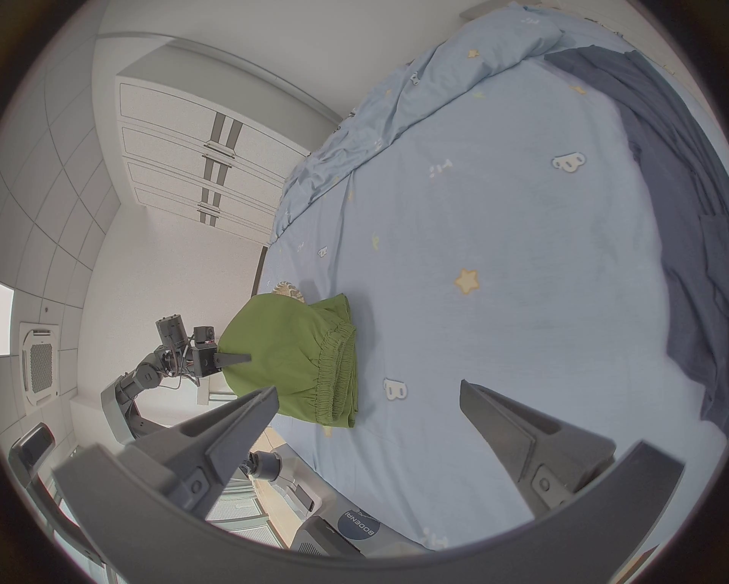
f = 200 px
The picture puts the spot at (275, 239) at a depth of 114.8 centimeters.
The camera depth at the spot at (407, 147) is 42.1 centimeters.
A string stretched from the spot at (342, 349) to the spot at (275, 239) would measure 105.0 centimeters.
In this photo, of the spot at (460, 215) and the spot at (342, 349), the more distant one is the spot at (342, 349).
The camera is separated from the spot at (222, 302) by 244.6 centimeters.
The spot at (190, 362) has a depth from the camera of 27.8 centimeters.
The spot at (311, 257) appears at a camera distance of 65.4 centimeters.
